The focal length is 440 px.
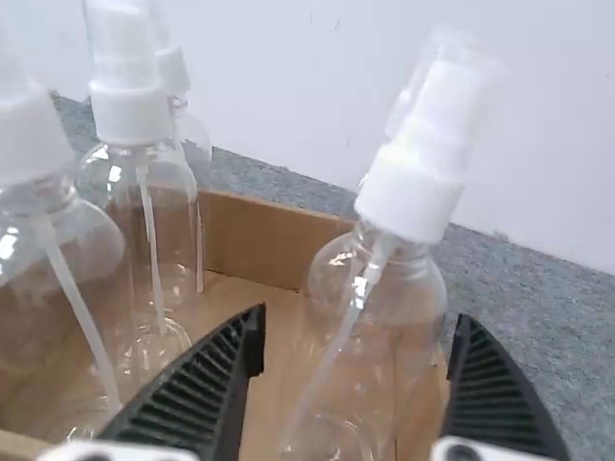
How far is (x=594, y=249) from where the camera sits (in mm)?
325

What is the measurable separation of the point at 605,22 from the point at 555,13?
0.030 meters

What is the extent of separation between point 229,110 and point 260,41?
67 millimetres

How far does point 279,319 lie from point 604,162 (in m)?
0.247

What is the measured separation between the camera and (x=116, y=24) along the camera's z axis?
124mm

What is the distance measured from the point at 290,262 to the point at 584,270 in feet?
0.770

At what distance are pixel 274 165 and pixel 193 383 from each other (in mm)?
326

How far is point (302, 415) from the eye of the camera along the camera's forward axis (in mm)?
188

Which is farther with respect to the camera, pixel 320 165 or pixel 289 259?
pixel 320 165

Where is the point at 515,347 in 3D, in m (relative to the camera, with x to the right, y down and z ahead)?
(0.117, 0.065, 0.245)

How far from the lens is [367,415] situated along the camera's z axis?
7.43 inches

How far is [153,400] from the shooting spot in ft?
0.287

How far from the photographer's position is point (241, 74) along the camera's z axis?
0.376 m

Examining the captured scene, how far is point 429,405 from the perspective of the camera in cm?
15.3

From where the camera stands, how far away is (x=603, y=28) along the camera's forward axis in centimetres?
26.8

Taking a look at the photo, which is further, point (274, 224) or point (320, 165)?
point (320, 165)

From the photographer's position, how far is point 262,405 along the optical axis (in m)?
0.189

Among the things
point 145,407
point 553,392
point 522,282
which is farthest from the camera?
point 522,282

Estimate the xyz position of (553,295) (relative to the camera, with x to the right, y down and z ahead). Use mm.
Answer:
(165, 44, 294)

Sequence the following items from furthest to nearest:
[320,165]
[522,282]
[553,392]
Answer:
1. [320,165]
2. [522,282]
3. [553,392]

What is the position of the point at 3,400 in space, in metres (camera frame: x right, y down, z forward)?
(-0.117, 0.066, 0.171)

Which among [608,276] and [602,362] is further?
[608,276]

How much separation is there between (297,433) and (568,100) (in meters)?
0.271
